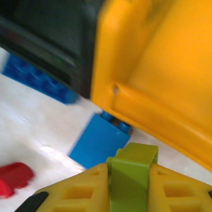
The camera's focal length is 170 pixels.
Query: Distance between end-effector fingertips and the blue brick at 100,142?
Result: ~1.6 in
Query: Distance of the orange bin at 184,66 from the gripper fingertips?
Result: ~3.9 in
